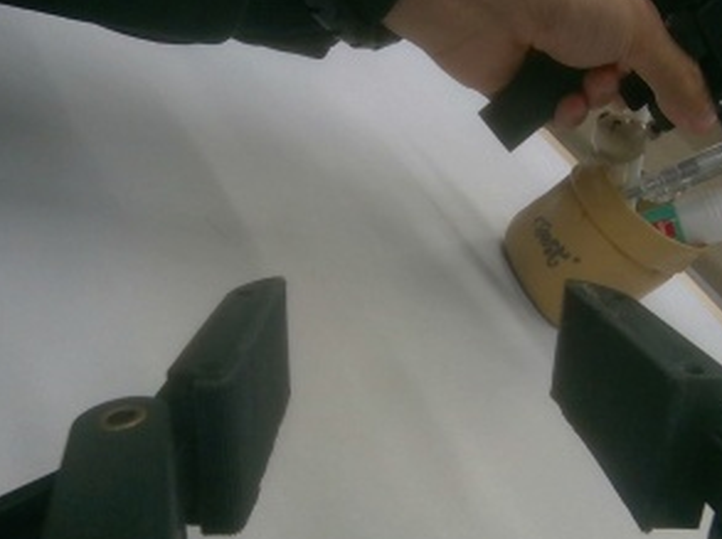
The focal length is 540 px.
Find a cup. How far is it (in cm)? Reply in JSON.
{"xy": [580, 237], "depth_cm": 27.5}
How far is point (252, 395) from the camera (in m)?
0.077
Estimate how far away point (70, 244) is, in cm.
18.2
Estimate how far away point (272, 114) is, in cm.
30.2
